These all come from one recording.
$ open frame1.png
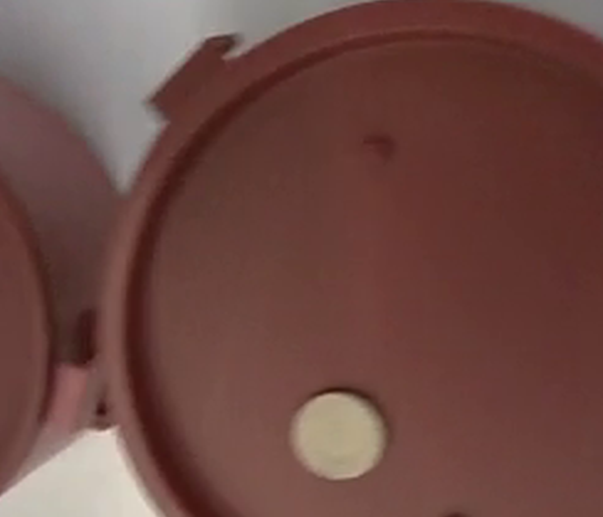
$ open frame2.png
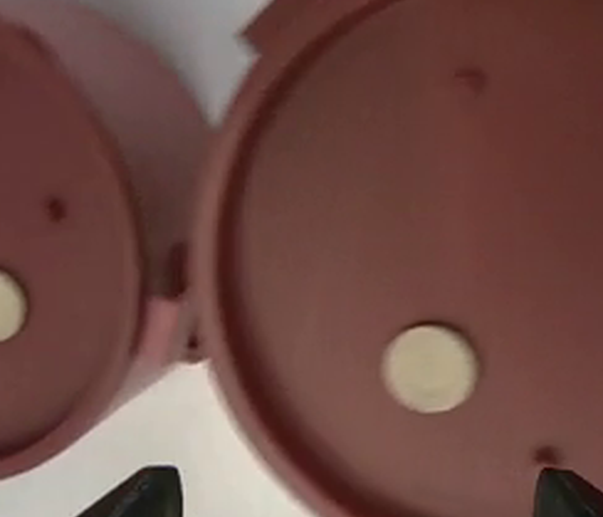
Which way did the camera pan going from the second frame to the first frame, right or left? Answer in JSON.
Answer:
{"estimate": "right"}
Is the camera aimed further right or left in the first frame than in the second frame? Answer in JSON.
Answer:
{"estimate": "right"}
